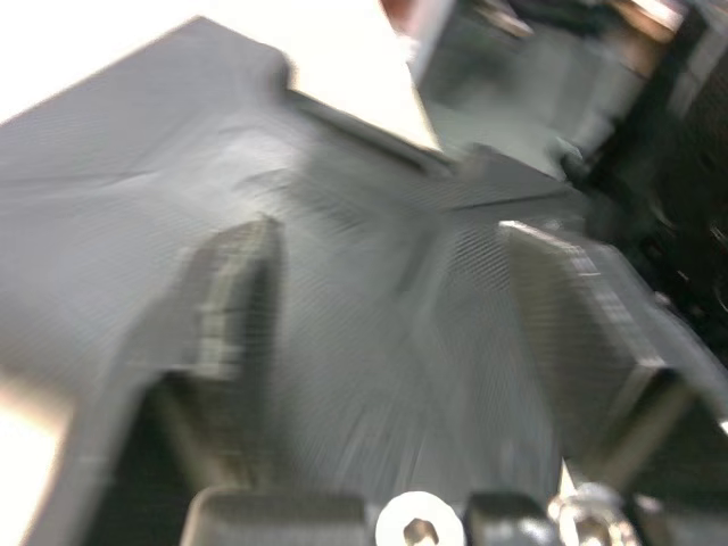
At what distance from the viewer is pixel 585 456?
71 millimetres

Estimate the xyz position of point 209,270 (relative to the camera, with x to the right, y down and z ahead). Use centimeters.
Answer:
(-2.4, 0.0, 6.9)

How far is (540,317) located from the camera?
8.2 centimetres

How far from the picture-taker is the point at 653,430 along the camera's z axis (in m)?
0.061

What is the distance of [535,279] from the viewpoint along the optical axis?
84 millimetres

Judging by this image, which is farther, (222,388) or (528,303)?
(528,303)

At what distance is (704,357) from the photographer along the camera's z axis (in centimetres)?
6.1

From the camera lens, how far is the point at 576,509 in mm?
60

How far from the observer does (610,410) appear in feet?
0.209

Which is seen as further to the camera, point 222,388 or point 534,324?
point 534,324

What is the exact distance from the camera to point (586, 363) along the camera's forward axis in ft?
0.223

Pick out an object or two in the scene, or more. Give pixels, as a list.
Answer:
- case lid [377, 295]

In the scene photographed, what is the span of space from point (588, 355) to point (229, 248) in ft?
0.196

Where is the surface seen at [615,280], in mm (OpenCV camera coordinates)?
(40, 1, 70)
